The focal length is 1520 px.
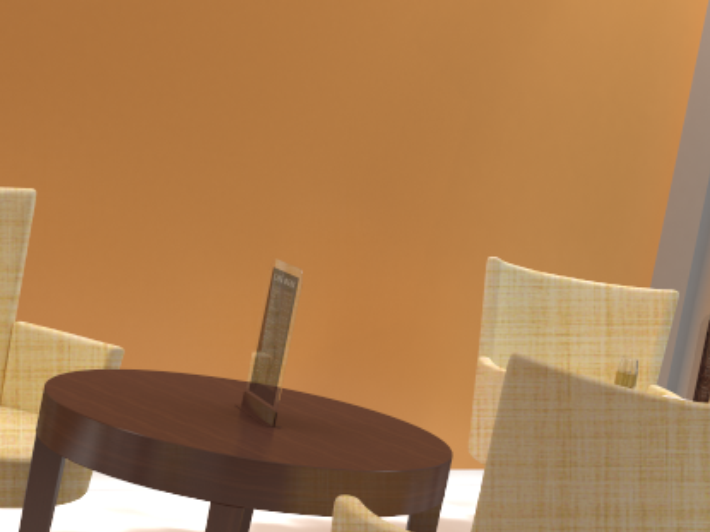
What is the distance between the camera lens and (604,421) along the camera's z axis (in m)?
2.40

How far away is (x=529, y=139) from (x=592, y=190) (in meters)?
0.47

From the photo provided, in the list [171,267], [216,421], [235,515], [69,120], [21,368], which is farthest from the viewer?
[171,267]

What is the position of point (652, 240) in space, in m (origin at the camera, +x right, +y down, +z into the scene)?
(1.33, -0.11, 6.70)

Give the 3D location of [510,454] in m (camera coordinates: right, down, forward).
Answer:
(0.25, 0.30, 2.42)

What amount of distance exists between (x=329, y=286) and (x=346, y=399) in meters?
0.45

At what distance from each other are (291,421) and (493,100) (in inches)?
112

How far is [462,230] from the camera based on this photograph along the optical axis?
5.92 m

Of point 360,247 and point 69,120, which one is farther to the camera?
point 360,247

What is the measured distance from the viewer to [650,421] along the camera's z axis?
2416mm

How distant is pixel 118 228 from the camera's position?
16.2 feet

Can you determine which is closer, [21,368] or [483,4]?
[21,368]

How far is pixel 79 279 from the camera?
16.0 ft

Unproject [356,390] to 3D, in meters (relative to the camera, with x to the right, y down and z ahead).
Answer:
(0.01, 0.47, 5.72)

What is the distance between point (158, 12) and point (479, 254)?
5.77ft

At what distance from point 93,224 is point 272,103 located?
2.53 feet

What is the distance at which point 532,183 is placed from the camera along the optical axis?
614cm

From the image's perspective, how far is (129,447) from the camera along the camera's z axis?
9.63ft

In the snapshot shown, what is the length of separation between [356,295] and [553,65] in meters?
1.29

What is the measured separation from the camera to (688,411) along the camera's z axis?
8.02ft

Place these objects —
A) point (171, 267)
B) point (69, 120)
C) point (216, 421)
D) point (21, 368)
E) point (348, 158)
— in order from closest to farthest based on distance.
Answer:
point (216, 421) < point (21, 368) < point (69, 120) < point (171, 267) < point (348, 158)

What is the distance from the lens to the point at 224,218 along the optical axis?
519 centimetres
